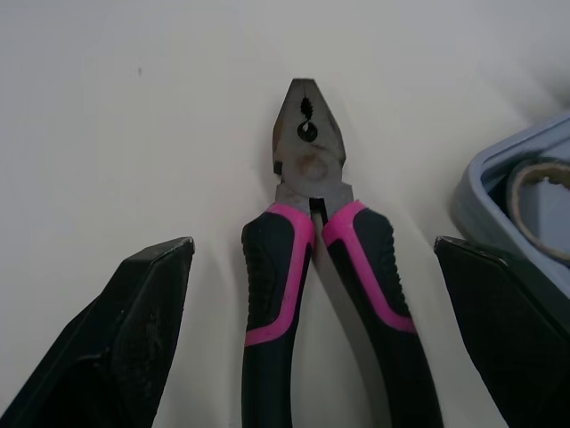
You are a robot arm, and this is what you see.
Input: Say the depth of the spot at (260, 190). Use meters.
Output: 0.136 m
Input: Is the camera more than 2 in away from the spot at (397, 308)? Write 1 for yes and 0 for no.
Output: 1
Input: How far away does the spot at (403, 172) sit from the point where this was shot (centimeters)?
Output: 14.2 cm
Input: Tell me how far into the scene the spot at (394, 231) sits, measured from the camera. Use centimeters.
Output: 12.9 cm
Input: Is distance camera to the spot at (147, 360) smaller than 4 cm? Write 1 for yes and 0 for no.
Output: 0
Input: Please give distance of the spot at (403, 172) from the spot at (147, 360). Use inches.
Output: 4.5 in
